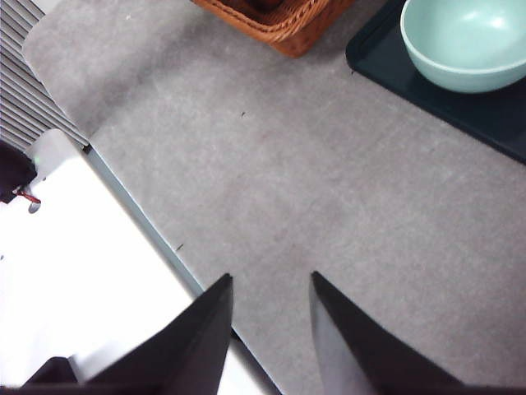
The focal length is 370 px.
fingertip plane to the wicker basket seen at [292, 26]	10.9 inches.
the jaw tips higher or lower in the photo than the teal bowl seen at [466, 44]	Lower.
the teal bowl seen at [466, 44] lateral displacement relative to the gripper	Right by 7.1 inches.
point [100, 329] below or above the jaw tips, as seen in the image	Below.
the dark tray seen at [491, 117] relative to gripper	Right by 7.2 inches, then up by 0.8 inches, then forward by 8.1 inches.
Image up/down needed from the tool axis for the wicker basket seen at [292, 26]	Up.
